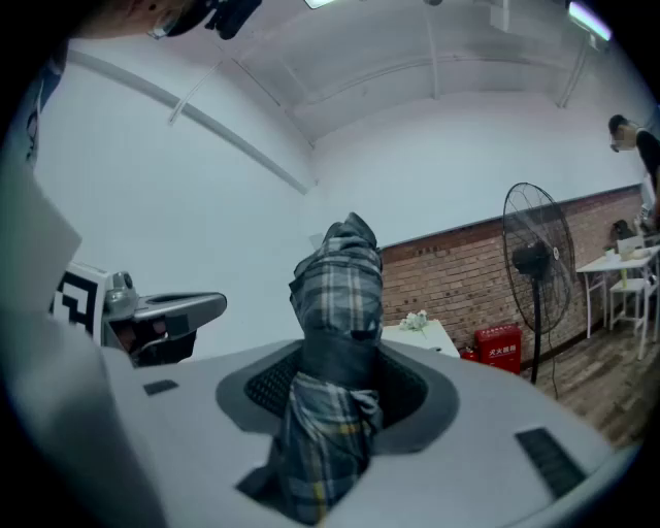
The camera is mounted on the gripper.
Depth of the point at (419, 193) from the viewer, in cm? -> 120.1 cm.
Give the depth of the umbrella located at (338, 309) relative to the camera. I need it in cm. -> 9.1 cm.
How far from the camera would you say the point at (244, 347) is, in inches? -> 25.4 in.
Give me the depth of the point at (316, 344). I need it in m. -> 0.087 m.
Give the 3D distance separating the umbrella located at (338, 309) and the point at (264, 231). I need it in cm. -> 100.5 cm.
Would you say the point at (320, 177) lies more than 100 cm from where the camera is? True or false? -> True.
